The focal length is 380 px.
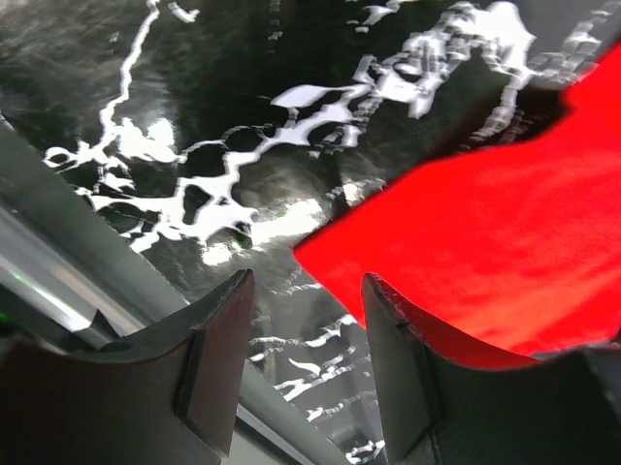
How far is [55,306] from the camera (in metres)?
0.156

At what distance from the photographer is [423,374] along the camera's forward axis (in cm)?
7.1

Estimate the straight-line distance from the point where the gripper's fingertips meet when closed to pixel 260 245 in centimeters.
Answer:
2.5

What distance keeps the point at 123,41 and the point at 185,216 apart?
0.060 m

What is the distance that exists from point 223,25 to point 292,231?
0.252ft

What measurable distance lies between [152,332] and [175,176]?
0.207 feet

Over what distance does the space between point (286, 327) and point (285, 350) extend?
18 millimetres

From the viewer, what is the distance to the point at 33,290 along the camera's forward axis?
149 millimetres

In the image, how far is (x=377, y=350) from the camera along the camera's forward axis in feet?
0.391

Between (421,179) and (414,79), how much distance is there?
0.039m

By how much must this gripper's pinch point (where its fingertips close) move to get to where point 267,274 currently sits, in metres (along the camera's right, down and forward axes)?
(-0.018, -0.002, 0.017)

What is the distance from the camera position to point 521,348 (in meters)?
0.236

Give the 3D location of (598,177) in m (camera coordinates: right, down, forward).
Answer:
(0.123, -0.025, 0.160)

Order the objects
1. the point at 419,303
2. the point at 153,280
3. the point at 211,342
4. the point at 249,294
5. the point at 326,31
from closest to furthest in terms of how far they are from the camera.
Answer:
the point at 211,342 → the point at 326,31 → the point at 249,294 → the point at 153,280 → the point at 419,303

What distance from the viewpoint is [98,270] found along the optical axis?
0.532 ft

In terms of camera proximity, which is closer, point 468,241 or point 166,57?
point 166,57

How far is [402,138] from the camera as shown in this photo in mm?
136

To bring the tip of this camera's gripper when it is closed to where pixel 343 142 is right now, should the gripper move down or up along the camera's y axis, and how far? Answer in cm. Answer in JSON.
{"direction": "up", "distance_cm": 5.2}

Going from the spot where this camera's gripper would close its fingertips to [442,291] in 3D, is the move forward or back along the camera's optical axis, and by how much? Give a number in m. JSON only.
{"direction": "forward", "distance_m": 0.043}

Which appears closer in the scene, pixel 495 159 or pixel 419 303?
pixel 495 159

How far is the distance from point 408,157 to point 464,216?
0.043 meters

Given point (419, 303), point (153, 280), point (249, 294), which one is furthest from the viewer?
point (419, 303)

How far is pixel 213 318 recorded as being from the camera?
0.096 metres

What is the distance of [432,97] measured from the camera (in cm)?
12.9

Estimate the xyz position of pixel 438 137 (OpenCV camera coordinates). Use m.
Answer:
(0.046, -0.036, 0.138)

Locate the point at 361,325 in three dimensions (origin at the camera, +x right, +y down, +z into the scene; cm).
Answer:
(2.6, 4.7, 19.9)

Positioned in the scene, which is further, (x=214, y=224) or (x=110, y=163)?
(x=214, y=224)
